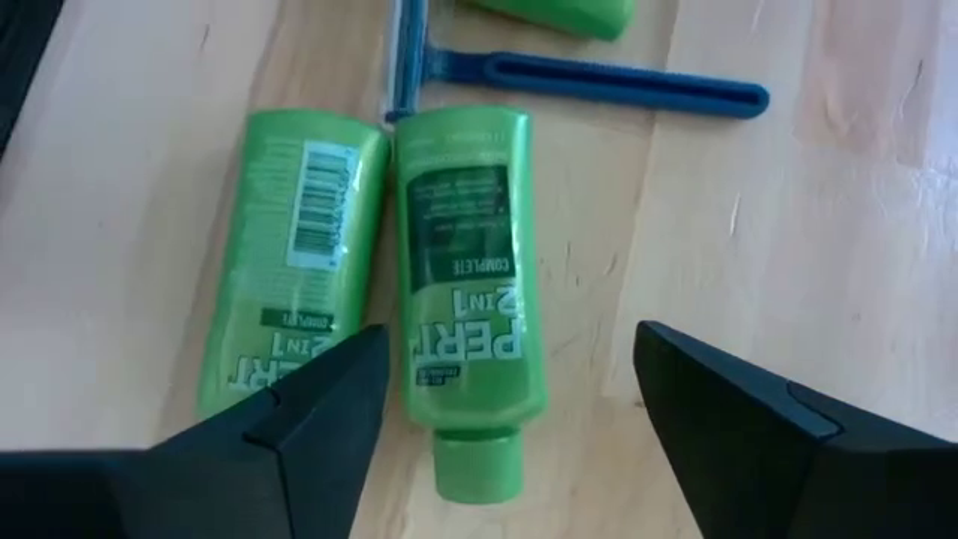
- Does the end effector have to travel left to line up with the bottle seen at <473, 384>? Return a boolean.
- True
